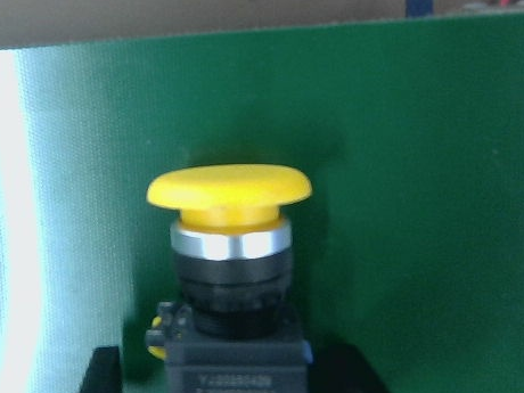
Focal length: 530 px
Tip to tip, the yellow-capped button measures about 0.041 m.
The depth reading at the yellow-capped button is 0.129 m.
